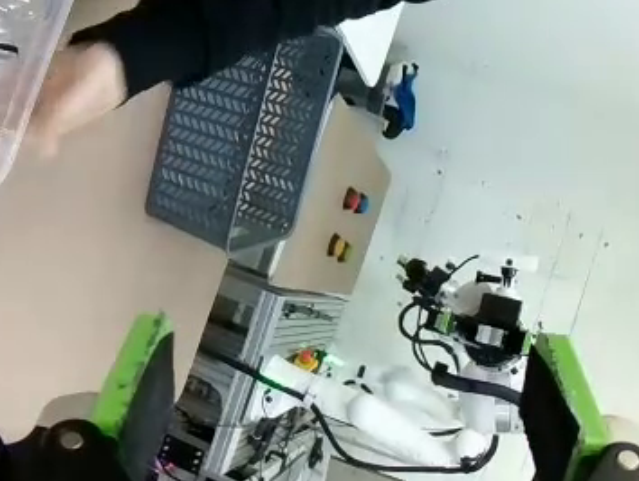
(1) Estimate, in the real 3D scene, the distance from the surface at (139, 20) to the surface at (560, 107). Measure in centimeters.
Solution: 325.1 cm
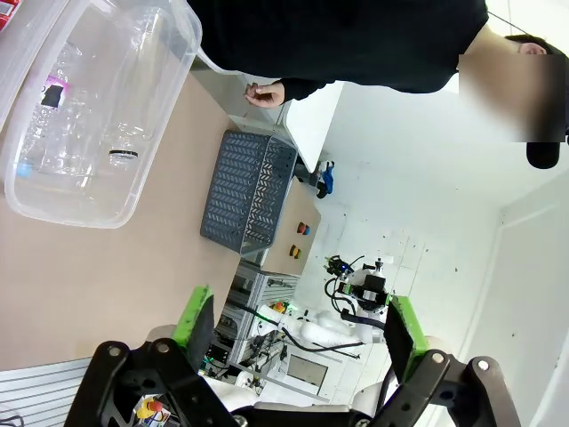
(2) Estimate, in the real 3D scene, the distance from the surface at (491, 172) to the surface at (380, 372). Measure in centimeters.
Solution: 226.9 cm
